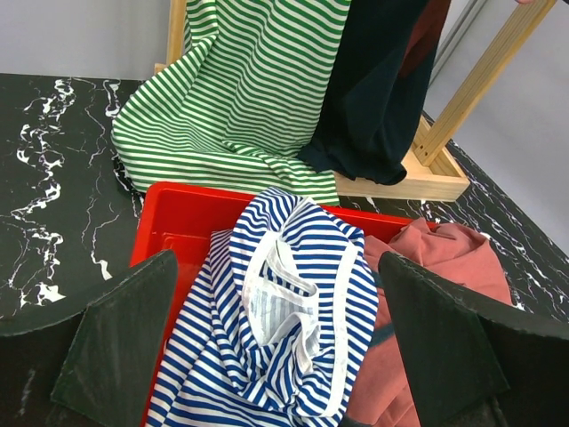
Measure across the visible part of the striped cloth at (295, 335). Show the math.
True size ~ 18.5 cm
Edges: (187, 297), (362, 359)
Apparent size = sqrt((362 - 187)**2 + (359 - 297)**2) = 186 px
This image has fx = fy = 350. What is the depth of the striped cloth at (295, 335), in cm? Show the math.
Depth = focal length * true size / apparent size = 350 * 18.5 / 186 = 34.8 cm
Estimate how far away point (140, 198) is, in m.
0.46
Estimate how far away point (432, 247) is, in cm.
39.9
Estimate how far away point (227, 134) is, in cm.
51.0
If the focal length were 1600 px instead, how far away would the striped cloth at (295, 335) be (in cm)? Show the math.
Depth = focal length * true size / apparent size = 1600 * 18.5 / 186 = 159.1 cm
